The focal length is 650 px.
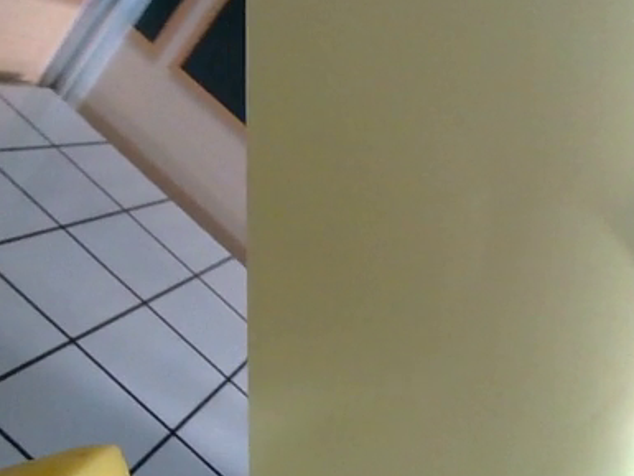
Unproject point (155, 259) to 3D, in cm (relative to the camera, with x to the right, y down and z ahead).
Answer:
(-15.8, 2.1, 66.3)

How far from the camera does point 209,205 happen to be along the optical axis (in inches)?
32.71

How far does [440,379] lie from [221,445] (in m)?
0.417

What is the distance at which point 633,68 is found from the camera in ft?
0.429

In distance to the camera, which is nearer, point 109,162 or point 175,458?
point 175,458

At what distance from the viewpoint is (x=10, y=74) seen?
792mm

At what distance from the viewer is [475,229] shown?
129 mm

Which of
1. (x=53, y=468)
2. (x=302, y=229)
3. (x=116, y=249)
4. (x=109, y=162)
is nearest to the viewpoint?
(x=53, y=468)

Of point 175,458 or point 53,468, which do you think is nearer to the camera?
point 53,468

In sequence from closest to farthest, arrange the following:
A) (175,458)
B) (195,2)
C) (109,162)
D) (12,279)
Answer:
(175,458)
(12,279)
(109,162)
(195,2)

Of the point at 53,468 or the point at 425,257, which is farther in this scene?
the point at 425,257

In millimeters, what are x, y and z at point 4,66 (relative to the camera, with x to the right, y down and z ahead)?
(-351, -193, 772)

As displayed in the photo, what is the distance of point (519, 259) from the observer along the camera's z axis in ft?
0.429

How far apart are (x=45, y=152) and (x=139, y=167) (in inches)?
5.80

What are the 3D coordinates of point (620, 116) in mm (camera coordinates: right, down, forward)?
(64, -26, 132)

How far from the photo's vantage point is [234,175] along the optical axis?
832 millimetres

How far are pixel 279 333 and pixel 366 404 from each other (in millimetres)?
22

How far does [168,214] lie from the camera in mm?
754

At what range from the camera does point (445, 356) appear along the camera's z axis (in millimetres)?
128

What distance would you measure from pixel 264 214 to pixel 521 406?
0.065 metres

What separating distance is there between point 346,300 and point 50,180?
0.589 m

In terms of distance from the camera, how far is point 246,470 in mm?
506
